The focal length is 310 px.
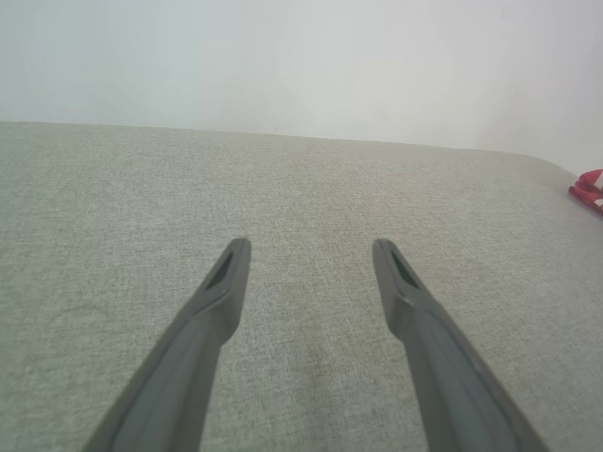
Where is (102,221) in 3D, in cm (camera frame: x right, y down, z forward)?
(-11.9, -0.3, 17.7)

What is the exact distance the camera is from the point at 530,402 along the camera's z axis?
0.145 metres

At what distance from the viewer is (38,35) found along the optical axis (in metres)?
0.377

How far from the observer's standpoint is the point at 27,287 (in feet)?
0.439

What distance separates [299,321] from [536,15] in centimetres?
77.8

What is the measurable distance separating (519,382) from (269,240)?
0.524ft

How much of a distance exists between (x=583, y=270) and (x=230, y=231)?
0.942ft

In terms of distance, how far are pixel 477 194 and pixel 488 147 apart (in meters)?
0.535

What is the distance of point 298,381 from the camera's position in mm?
128

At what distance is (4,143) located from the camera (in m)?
0.232

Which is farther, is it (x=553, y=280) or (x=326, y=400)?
(x=553, y=280)

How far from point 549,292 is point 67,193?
339mm

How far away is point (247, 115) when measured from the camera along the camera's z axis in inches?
20.86

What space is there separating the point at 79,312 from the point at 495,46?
0.775m

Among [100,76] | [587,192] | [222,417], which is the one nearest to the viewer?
[222,417]

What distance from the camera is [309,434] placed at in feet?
0.376

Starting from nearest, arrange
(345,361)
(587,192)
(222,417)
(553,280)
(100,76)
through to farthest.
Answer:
(222,417) < (345,361) < (553,280) < (587,192) < (100,76)

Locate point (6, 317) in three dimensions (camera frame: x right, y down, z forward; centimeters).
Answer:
(-12.8, 3.9, 12.2)

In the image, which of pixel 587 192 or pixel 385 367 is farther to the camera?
pixel 587 192

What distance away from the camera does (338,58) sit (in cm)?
52.2

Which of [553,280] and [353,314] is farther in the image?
[553,280]

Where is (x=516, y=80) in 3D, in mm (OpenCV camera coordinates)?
(468, -318, 652)

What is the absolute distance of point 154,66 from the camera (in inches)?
17.41
